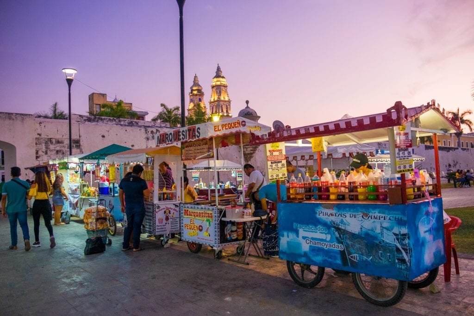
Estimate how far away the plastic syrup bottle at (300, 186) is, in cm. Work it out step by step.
Endpoints: (300, 173), (300, 200)
Actual size ≈ 41.1 cm
Size in pixels = 200 - 173 = 27 px
Focal length ≈ 360 px
Distance from the camera = focal length × actual size / size in pixels = 360 × 41.1 / 27 = 548.0 cm
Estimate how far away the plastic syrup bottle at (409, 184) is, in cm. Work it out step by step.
Endpoints: (408, 172), (410, 200)
Actual size ≈ 34.2 cm
Size in pixels = √((410 - 408)² + (200 - 172)²) = 28 px
Distance from the camera = focal length × actual size / size in pixels = 360 × 34.2 / 28 = 439.7 cm
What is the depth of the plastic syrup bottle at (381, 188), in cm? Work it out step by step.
Endpoints: (382, 172), (381, 200)
Actual size ≈ 35.6 cm
Size in pixels = √((382 - 381)² + (200 - 172)²) = 28 px
Distance from the camera = focal length × actual size / size in pixels = 360 × 35.6 / 28 = 457.7 cm
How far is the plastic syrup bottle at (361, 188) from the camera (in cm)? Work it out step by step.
Endpoints: (361, 172), (362, 200)
Actual size ≈ 37.4 cm
Size in pixels = √((362 - 361)² + (200 - 172)²) = 28 px
Distance from the camera = focal length × actual size / size in pixels = 360 × 37.4 / 28 = 480.9 cm
